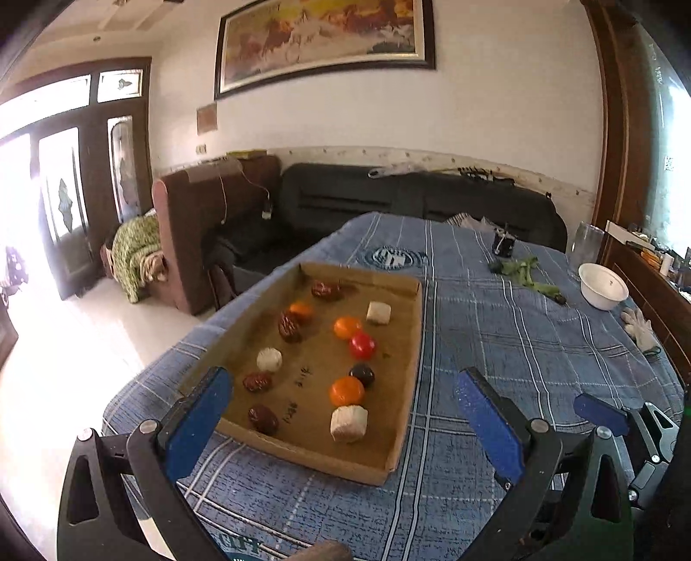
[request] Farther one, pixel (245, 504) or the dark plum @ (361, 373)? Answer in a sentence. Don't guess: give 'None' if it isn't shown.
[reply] I think the dark plum @ (361, 373).
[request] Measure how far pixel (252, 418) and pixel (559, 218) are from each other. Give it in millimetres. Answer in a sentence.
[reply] I get 1678 millimetres.
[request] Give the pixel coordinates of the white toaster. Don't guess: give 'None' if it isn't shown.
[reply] None
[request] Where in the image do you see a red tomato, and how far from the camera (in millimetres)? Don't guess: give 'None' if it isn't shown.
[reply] (361, 345), 287 millimetres
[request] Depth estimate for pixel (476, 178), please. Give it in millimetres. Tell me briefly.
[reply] About 1303 millimetres from the camera.
